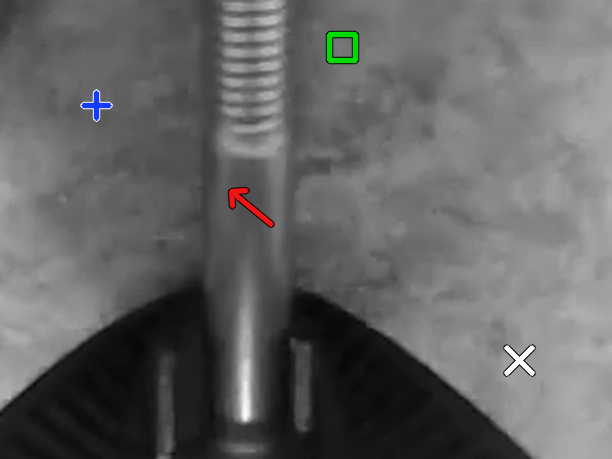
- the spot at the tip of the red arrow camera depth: 101 millimetres
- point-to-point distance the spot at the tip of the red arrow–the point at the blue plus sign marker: 20 millimetres
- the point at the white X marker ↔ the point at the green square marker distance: 48 millimetres
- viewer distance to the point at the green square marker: 107 millimetres
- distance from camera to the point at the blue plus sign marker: 109 millimetres
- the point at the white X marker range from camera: 128 millimetres
